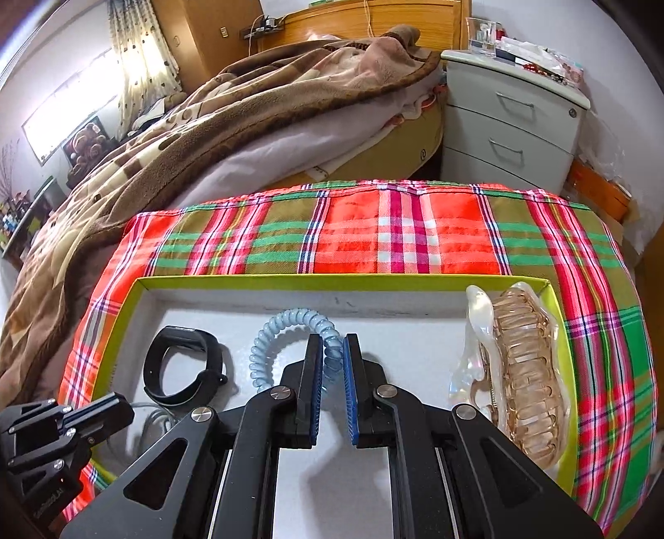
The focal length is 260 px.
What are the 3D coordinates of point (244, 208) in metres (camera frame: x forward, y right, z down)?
(0.226, -0.081, -0.066)

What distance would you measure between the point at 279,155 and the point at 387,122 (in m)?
0.283

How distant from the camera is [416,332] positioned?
0.133m

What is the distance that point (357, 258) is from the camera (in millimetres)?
164

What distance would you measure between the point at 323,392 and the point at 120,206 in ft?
1.524

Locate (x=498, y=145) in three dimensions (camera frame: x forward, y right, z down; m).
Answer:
(0.510, 0.455, -0.360)

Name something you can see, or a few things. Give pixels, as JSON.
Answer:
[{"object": "curtained window", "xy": [136, 62]}]

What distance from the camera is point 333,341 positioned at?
12.9cm

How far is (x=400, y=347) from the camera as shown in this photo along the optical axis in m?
0.130

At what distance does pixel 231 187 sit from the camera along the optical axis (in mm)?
375

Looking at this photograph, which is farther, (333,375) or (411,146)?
(411,146)

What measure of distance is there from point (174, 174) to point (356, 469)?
1.518 ft

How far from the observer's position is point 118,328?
0.140 meters

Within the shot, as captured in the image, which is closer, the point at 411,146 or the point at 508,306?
the point at 508,306

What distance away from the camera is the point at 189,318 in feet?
0.542

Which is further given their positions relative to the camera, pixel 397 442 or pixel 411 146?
pixel 411 146

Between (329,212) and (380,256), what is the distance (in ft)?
0.205

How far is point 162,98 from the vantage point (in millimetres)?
1445
